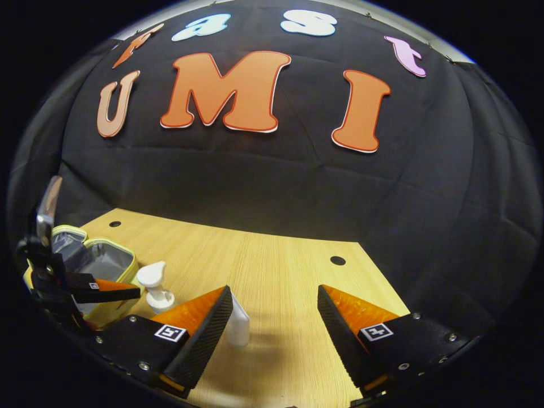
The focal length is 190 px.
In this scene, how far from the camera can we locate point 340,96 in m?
0.40

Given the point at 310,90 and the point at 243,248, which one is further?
the point at 243,248

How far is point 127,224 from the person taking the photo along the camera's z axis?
550 millimetres

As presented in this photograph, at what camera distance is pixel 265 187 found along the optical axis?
1.770ft

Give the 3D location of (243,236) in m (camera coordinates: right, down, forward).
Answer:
(-0.093, 0.121, 0.608)

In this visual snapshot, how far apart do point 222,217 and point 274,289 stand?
327 mm

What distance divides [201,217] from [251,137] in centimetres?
34.9

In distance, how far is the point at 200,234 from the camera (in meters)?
0.58

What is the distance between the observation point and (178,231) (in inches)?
22.68

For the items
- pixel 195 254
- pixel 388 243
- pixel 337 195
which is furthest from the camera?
pixel 388 243

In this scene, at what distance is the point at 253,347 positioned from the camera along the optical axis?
0.23 meters

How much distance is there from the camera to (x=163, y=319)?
0.07 meters

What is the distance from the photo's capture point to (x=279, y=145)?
1.546 ft

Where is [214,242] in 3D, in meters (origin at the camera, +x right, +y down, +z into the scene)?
(-0.177, 0.133, 0.548)

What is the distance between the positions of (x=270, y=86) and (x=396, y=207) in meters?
0.58

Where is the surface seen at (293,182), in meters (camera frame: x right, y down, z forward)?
(0.062, -0.070, 0.527)

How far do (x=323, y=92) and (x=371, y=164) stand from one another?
0.27 m

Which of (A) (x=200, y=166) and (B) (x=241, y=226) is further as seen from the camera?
(B) (x=241, y=226)

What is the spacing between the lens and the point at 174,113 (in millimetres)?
423

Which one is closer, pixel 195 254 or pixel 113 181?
pixel 195 254

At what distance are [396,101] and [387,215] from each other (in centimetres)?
43.2

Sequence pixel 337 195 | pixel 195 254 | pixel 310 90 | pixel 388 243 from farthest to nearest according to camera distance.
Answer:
pixel 388 243
pixel 337 195
pixel 195 254
pixel 310 90

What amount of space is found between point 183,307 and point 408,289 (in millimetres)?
1175
